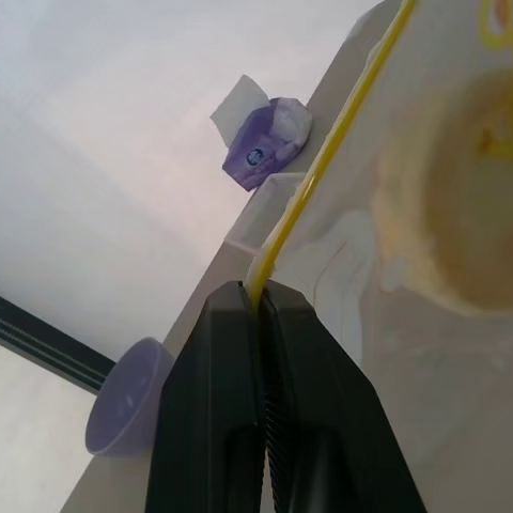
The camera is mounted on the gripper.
Planning a pinch grasp on the purple tissue pack: how wide is it in cm?
Around 9.1cm across.
Please compare the purple tissue pack and the yellow strip and say which is nearer to the camera.
The yellow strip.
How long is the purple tissue pack in cm?
I'd put the purple tissue pack at 14.9cm.
